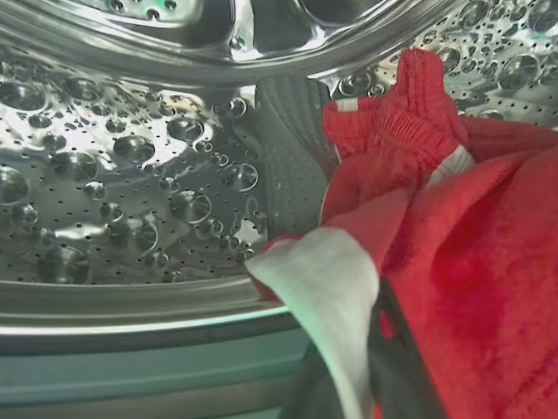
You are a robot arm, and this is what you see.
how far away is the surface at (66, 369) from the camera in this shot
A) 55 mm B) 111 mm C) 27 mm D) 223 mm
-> B)
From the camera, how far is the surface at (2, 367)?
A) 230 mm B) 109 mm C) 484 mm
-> B)
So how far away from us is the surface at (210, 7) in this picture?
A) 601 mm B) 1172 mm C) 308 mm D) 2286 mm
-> C)
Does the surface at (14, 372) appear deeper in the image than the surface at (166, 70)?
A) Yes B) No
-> B)
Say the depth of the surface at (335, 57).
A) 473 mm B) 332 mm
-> B)
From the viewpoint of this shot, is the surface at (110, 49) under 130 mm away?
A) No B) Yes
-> A)
